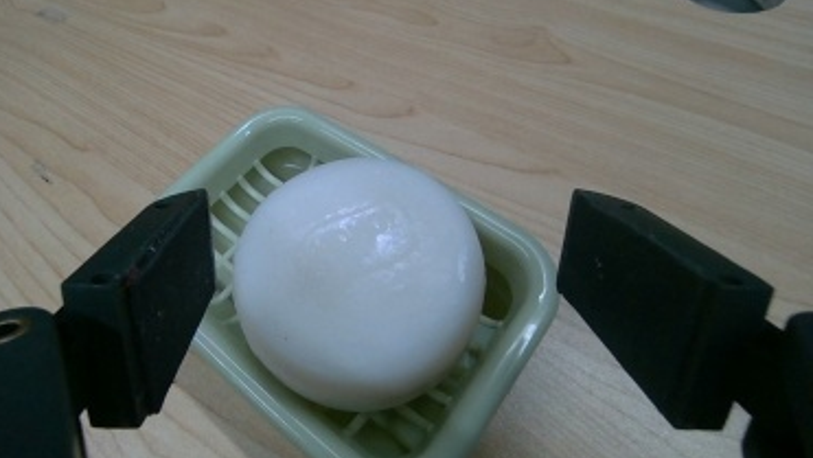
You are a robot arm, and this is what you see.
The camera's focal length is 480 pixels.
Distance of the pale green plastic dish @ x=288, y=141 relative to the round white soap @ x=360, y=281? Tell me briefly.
Estimated: 8.0 centimetres.
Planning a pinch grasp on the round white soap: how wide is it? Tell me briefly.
Best guess: 6.3 centimetres.
